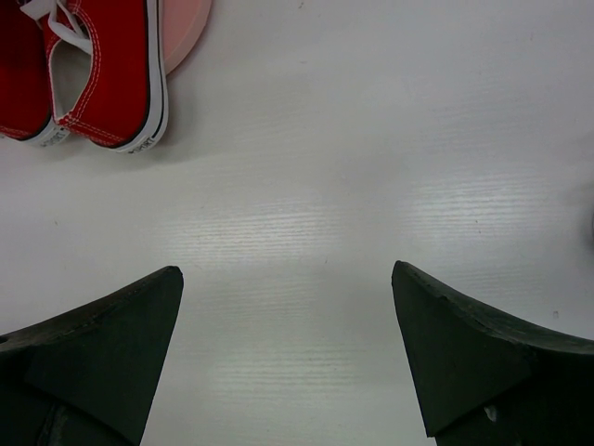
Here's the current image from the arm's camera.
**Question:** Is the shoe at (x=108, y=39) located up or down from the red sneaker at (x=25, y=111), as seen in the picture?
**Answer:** Up.

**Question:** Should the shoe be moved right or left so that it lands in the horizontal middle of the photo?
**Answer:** Right.

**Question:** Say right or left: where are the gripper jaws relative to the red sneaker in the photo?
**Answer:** Right.

